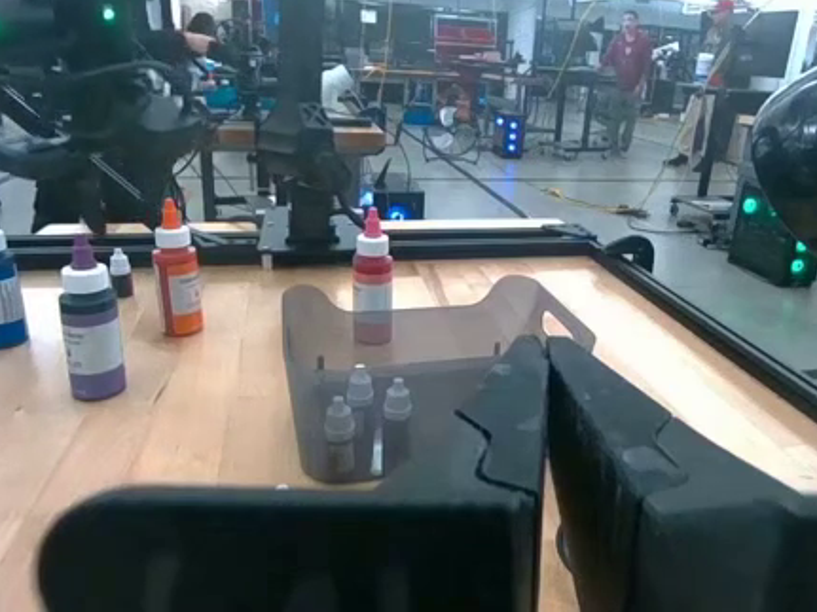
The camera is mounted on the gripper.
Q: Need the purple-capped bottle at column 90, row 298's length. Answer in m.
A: approx. 0.121 m
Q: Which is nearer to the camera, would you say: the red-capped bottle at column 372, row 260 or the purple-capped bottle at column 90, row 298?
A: the purple-capped bottle
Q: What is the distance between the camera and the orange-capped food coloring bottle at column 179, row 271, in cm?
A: approx. 54.0 cm
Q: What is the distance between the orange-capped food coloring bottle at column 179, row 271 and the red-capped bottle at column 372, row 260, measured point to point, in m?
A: approx. 0.174 m
